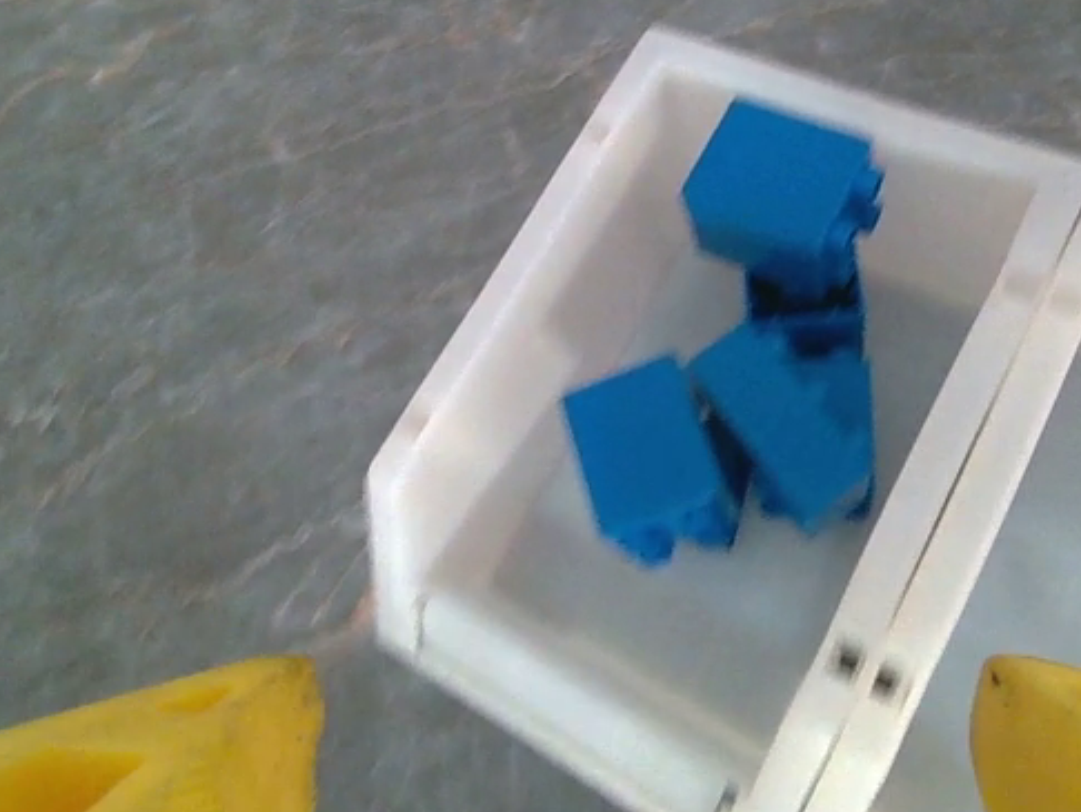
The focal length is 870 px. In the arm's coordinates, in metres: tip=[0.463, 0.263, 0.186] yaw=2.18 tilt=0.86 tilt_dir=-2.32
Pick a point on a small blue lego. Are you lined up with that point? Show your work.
Small blue lego: at (826, 323)
Spot straight below the gripper: (785, 709)
Gap right in the picture ≈ 0.021 m
Gap up in the picture ≈ 0.096 m
Picture right, in the arm's axes = (cos(yaw), sin(yaw)) = (cos(2.18), sin(2.18)) = (-0.572, 0.820)
Picture up, in the arm's axes = (-sin(yaw), cos(yaw)) = (-0.820, -0.572)
Move = gap right × picture right + gap up × picture up = 0.021 × (-0.572, 0.820) + 0.096 × (-0.820, -0.572) = (-0.091, -0.038) m
Goal = tip + move = (0.463, 0.263) + (-0.091, -0.038) = (0.372, 0.225) m
Distance to move = √((-0.091)² + (-0.038)²) = 0.099 m
Lined up (within 0.02 m)? 0.099 ≥ 0.02, so no
